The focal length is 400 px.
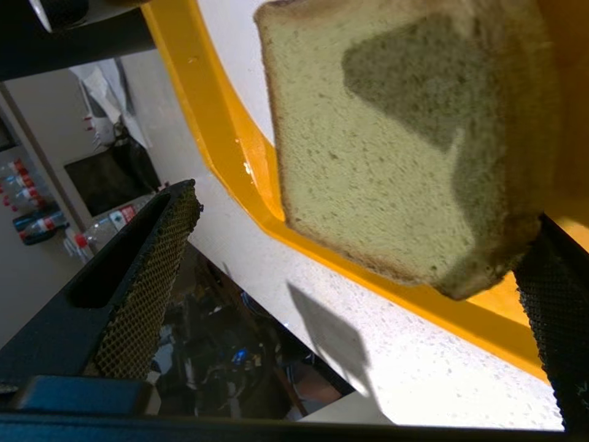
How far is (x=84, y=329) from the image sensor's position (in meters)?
0.071

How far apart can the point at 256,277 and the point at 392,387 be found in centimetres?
23.4

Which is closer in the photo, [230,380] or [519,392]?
[519,392]

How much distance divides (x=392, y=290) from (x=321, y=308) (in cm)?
14.6

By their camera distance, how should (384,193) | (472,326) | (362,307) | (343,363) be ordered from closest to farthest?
1. (384,193)
2. (472,326)
3. (362,307)
4. (343,363)

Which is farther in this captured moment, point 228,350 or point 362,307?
point 228,350

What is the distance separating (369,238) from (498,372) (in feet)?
0.318

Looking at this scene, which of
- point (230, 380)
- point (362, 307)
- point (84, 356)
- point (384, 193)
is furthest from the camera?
point (230, 380)

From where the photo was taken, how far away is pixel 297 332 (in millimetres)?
445

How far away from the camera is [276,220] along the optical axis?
0.330m

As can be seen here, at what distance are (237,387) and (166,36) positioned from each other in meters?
0.495

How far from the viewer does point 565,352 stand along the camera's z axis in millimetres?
83

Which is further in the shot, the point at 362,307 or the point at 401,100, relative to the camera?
the point at 362,307

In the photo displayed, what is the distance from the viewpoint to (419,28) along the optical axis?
0.100 m

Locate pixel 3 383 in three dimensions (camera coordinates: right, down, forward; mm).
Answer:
(-45, 25, 62)

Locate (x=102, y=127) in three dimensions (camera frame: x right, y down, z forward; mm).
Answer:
(-362, -176, 760)

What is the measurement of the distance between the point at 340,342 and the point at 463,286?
0.240m

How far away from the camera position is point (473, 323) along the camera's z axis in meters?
0.166

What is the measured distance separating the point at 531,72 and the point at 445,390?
0.656 ft

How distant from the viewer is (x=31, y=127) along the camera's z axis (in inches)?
50.27

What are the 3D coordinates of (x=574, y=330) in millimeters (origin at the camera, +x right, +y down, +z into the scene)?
(59, 23, 80)

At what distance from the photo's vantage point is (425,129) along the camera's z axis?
110 millimetres

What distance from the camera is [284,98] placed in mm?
172
